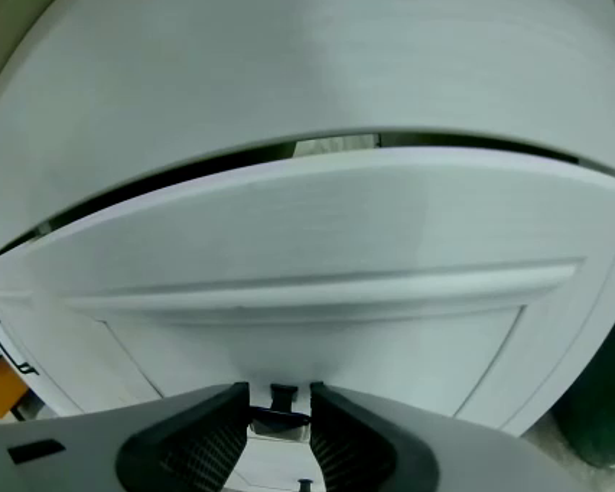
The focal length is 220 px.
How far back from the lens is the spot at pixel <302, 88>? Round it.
Around 5 cm.
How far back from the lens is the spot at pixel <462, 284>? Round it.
Around 7 cm.
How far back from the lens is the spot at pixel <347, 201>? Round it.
Around 6 cm.
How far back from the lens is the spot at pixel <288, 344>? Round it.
Around 9 cm.
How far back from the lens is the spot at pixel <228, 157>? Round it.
Around 7 cm.
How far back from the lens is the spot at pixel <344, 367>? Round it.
Around 9 cm.
